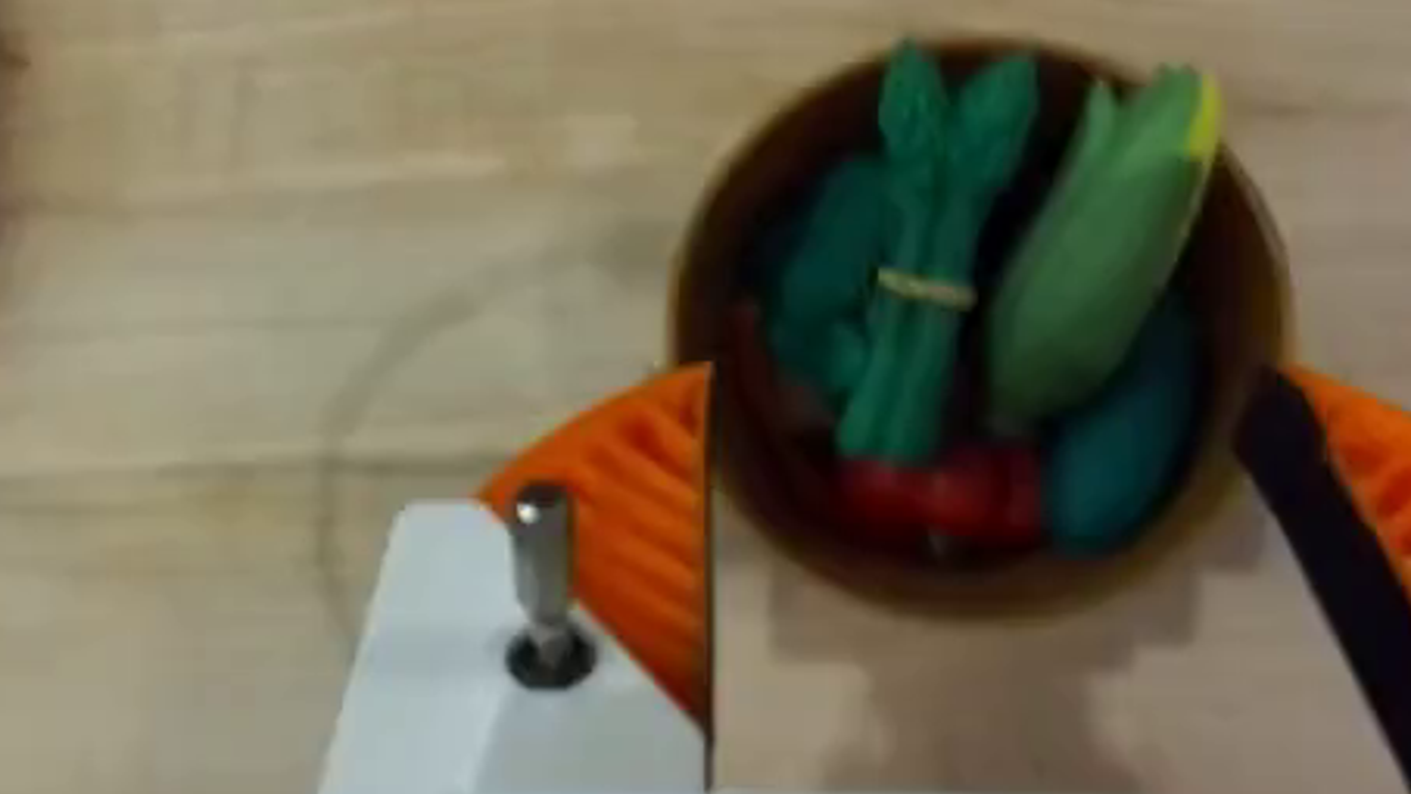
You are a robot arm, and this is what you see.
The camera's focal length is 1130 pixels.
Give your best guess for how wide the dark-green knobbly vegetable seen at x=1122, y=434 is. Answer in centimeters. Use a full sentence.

The width across the dark-green knobbly vegetable seen at x=1122, y=434 works out to 2.9 centimeters.

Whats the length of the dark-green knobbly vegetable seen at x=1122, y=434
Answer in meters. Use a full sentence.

The length of the dark-green knobbly vegetable seen at x=1122, y=434 is about 0.060 meters.

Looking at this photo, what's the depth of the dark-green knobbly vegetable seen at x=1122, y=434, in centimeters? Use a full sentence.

The distance between the lens and the dark-green knobbly vegetable seen at x=1122, y=434 is 29.0 centimeters.

